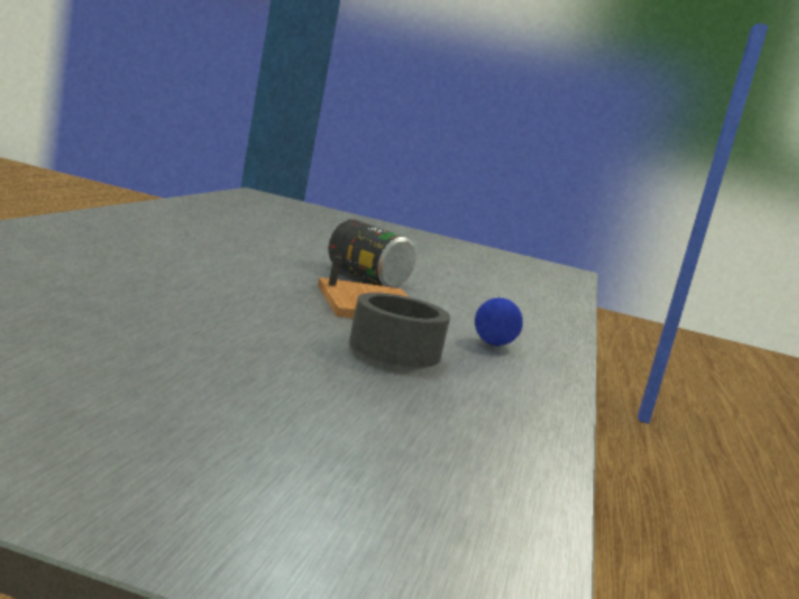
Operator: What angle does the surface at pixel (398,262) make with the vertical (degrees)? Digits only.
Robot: 0
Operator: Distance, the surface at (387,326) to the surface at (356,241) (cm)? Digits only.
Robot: 34.7
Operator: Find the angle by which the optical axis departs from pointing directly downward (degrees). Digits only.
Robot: 77
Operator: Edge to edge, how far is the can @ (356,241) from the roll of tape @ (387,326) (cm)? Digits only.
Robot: 20.8
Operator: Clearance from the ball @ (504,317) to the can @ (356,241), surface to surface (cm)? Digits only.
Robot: 18.4
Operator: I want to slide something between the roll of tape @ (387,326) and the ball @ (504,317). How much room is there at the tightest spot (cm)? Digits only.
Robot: 7.6
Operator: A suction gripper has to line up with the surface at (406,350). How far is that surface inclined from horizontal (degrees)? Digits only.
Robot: 90
